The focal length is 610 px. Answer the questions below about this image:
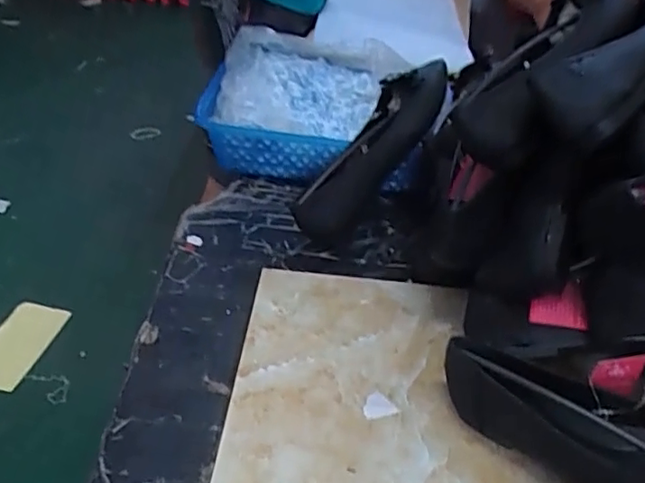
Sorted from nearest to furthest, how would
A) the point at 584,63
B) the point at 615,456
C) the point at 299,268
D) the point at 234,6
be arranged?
the point at 615,456
the point at 584,63
the point at 299,268
the point at 234,6

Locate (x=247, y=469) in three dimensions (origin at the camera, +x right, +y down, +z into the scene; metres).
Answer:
(-0.054, 0.165, 0.445)

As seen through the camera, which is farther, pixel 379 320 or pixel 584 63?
pixel 379 320

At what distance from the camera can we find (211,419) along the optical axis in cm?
49.2

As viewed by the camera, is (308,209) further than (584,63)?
Yes

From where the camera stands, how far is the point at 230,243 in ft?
2.231

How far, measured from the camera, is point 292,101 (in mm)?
809

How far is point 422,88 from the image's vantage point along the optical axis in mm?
714

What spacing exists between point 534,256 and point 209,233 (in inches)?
13.96

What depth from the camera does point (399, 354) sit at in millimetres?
543

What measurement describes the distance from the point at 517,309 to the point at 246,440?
0.807 ft

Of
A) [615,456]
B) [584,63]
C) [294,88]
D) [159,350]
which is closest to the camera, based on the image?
[615,456]

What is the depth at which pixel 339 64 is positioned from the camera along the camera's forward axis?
894 mm

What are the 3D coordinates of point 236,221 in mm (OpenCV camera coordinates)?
(-98, -23, 708)

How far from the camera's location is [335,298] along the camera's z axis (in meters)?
0.604

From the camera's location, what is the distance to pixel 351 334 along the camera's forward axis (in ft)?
1.857

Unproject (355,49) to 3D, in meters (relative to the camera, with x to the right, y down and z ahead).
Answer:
(0.047, -0.273, 0.866)

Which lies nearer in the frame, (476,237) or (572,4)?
(476,237)

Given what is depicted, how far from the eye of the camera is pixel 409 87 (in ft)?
2.321

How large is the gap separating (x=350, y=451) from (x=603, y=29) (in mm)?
428

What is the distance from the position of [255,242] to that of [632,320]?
389 mm

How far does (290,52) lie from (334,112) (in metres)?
0.100

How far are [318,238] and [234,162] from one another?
18.9 cm
